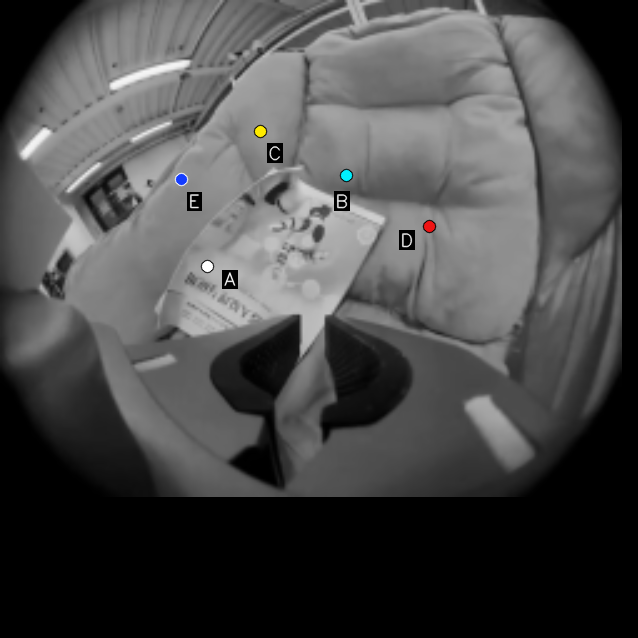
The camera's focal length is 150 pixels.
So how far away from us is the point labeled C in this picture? 0.207 meters
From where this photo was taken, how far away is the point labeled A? 0.155 meters
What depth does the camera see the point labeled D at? 0.146 meters
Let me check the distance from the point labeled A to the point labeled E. 0.143 meters
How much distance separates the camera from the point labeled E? 0.166 meters
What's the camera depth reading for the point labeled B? 0.208 meters
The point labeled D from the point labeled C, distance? 0.290 meters
